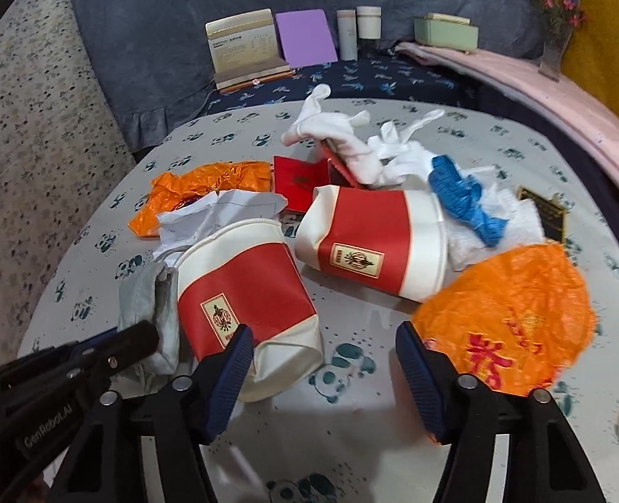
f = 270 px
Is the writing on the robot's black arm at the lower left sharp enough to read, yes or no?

Yes

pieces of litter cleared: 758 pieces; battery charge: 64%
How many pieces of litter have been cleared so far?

So far, 758 pieces of litter have been cleared.

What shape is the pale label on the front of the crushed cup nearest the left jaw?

Rectangular

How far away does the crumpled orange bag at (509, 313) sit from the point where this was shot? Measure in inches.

Roughly 4.5 inches

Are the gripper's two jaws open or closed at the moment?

The two jaws are open, with a wide gap between them.

